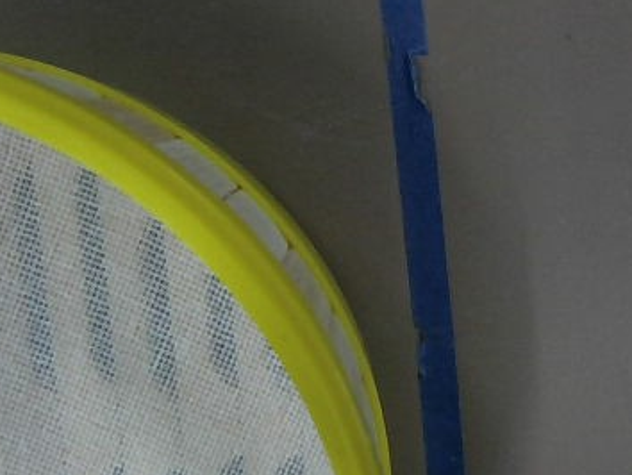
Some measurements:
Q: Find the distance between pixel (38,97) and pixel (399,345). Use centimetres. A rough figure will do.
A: 11 centimetres
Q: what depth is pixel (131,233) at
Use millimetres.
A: 183 millimetres
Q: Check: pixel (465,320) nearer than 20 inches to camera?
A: yes
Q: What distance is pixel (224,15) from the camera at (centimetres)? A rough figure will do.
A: 20 centimetres
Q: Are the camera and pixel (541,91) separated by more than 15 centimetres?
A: yes
